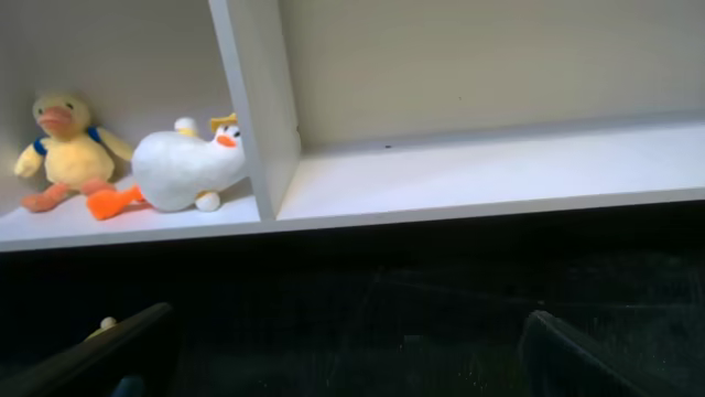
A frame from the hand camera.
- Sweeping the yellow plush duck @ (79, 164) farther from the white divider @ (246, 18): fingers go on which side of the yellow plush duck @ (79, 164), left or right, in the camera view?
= right
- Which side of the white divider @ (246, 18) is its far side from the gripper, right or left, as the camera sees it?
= left
